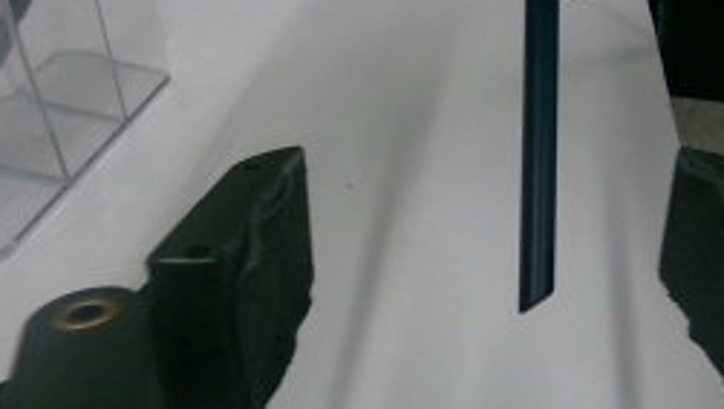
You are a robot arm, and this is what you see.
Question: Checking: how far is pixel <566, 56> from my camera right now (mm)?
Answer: 352 millimeters

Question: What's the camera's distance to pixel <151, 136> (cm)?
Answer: 28.1 centimeters

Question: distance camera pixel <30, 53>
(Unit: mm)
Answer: 219 millimeters

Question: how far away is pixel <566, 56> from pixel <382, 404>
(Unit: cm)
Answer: 24.6 centimeters

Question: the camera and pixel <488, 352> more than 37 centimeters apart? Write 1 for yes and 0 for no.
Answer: 0

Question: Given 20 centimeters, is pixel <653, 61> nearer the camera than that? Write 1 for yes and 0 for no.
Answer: 0

